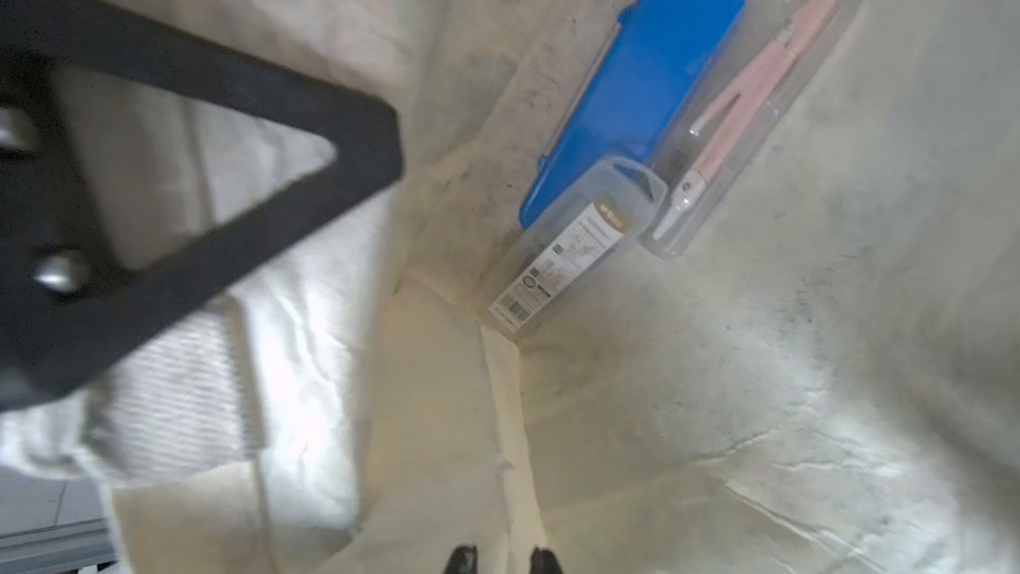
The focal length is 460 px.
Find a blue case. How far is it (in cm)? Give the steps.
Position in the image: (681, 17)
Edges: (593, 77), (668, 125)
Apparent span = sqrt((668 - 593)^2 + (125 - 77)^2) = 89 px
Real span ≈ 5.2 cm
Distance from the camera = focal length * real span / apparent span = 460 * 5.2 / 89 = 26.9 cm
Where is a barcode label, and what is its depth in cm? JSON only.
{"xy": [589, 236], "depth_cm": 30.2}
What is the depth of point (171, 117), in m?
0.082
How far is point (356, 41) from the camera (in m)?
0.095
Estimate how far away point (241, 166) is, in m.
0.089
